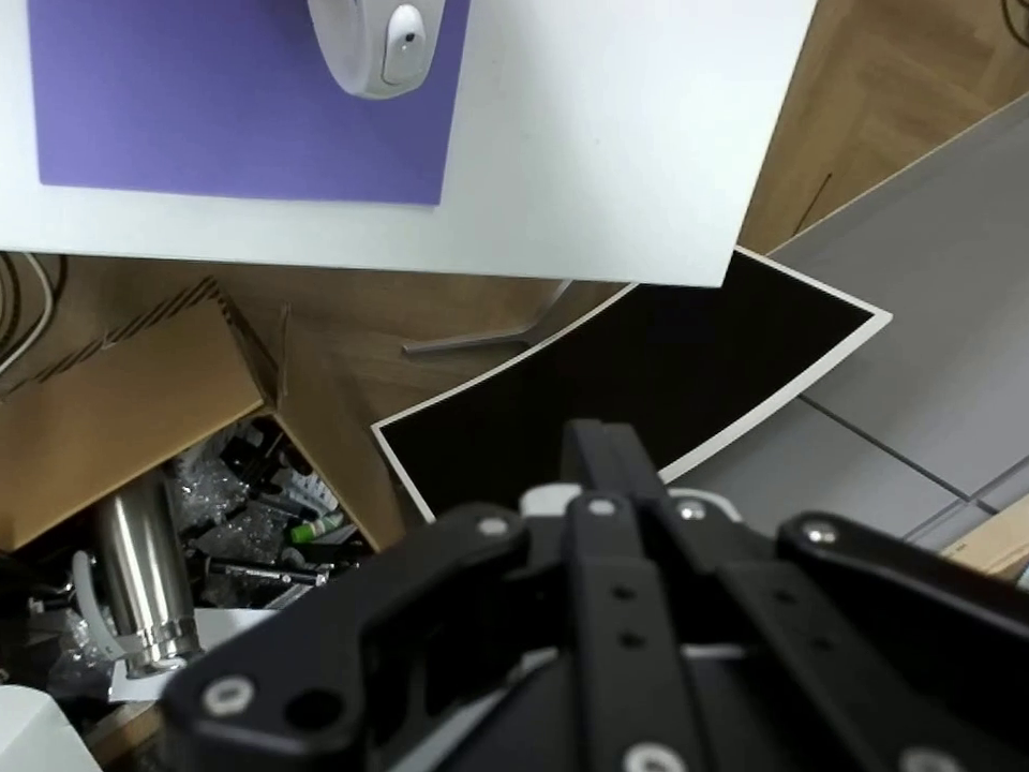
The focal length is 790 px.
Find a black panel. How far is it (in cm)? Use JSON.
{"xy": [586, 375], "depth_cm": 135.3}
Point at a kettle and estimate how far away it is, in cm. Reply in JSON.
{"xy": [361, 48], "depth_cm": 35.6}
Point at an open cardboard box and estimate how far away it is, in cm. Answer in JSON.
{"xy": [71, 417], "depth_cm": 95.8}
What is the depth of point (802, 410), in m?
1.30
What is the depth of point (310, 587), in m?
1.05
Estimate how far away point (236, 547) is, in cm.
105.4
